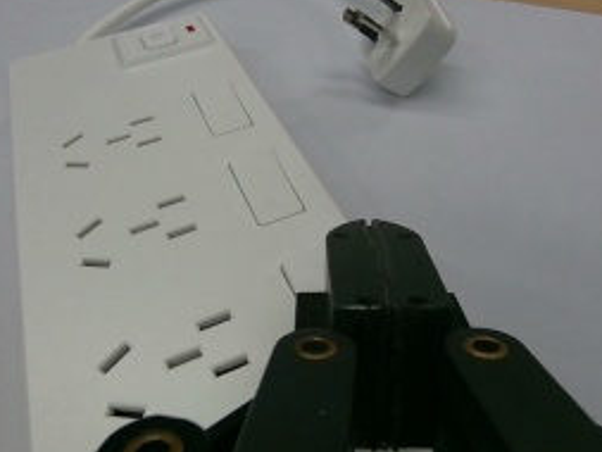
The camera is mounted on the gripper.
Along the viewing direction, how far away is the strip at (129, 241)? [meters] Round it.
Answer: 0.14 m
I'd like the distance from the camera to the point at (193, 86). [meters] Round it.
Answer: 0.19 m
Please tell me whether the plug at (403, 34) or the point at (86, 239) is farther from the camera.
Answer: the plug at (403, 34)
Please report the distance between the lens and the point at (103, 170). [meters] Round it.
Answer: 0.16 m
Can you measure the strip at (129, 241) to the point at (410, 53)? [meters] Round it.
Answer: 0.13 m
Where along the depth axis is the point at (182, 253), counting from the camera? [meters] Round it.
Answer: 0.14 m
Tell me the distance between the camera and the point at (177, 396). [meters] Round it.
Answer: 0.11 m
